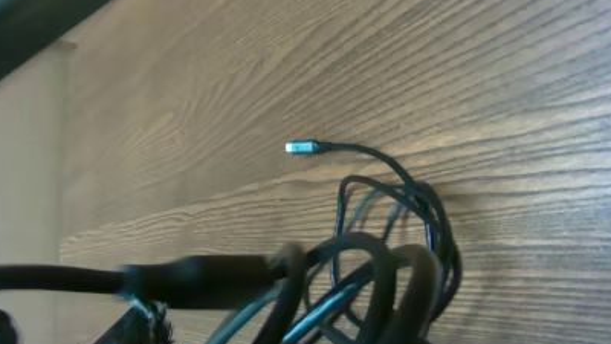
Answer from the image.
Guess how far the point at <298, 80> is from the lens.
17 in from the camera.
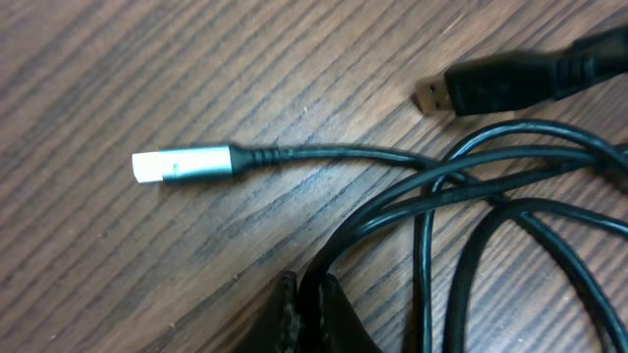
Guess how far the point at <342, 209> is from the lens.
4 in from the camera.
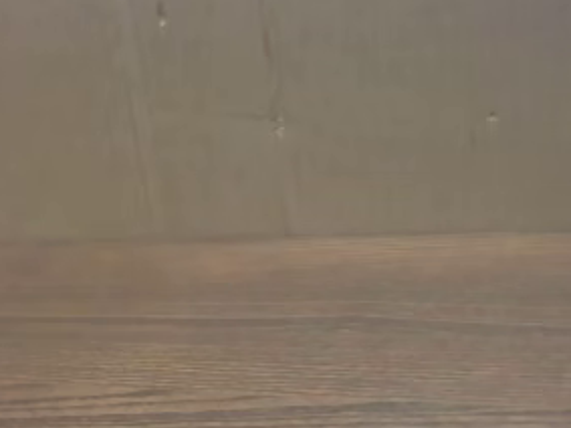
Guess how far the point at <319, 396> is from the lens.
16 in from the camera.
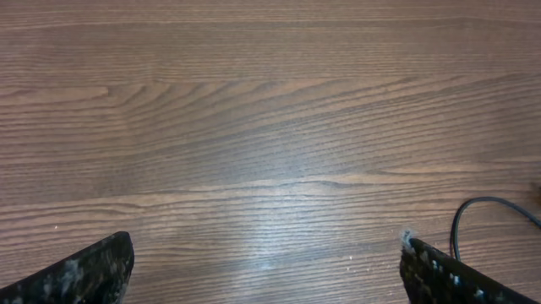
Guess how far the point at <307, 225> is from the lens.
11 in from the camera.
